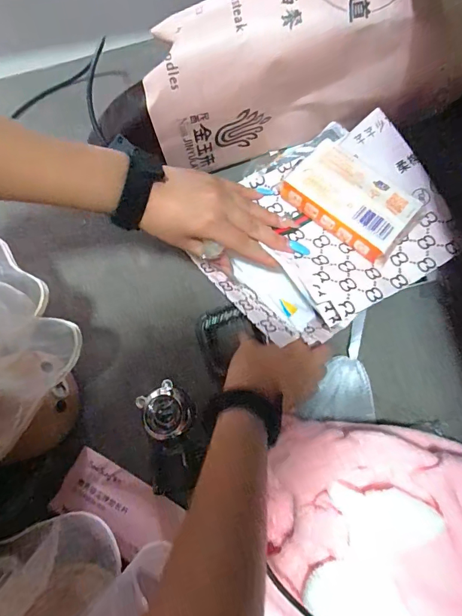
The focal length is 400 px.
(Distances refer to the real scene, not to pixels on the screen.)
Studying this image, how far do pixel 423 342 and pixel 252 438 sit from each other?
252 millimetres

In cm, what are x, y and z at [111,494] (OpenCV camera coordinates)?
(-12.8, 19.9, 42.6)

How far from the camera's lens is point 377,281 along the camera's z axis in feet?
1.20

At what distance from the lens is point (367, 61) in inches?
14.96

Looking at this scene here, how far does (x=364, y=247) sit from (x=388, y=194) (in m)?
0.06

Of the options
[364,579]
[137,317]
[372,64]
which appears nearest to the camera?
[364,579]

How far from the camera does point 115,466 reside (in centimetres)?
43.7

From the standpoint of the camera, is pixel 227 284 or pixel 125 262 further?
pixel 125 262

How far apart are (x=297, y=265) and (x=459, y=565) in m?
0.27

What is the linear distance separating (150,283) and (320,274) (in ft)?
0.68

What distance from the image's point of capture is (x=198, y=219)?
333 millimetres

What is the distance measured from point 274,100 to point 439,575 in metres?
0.44

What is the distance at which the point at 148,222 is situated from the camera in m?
0.34

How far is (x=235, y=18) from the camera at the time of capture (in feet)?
1.11

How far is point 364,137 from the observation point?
410 millimetres

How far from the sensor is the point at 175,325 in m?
0.46

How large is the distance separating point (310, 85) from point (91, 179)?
9.36 inches

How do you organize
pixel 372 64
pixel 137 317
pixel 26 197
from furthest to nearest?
1. pixel 137 317
2. pixel 372 64
3. pixel 26 197

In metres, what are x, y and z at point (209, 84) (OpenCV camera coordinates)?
(-0.019, -0.202, 0.364)

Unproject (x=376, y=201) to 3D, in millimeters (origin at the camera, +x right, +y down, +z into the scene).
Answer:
(131, -96, 369)

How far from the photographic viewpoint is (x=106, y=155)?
0.31 m

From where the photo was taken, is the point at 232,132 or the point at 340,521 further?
the point at 232,132
